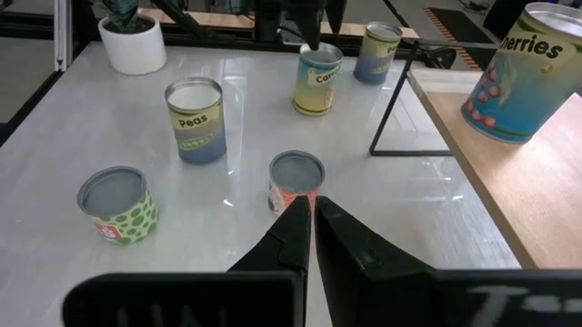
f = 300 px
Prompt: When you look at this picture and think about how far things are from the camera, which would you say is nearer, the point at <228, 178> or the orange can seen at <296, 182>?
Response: The orange can seen at <296, 182>

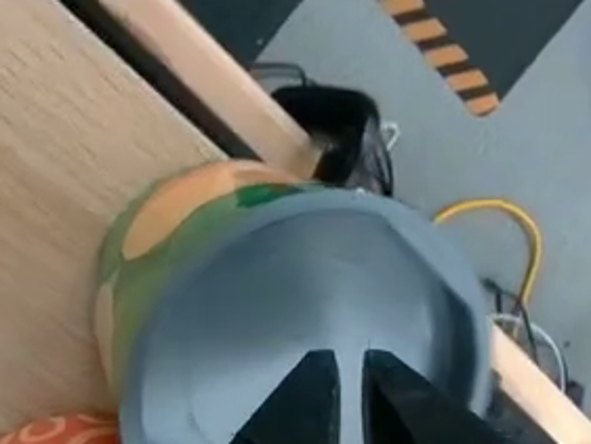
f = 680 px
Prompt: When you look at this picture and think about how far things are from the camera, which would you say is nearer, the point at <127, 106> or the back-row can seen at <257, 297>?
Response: The back-row can seen at <257, 297>

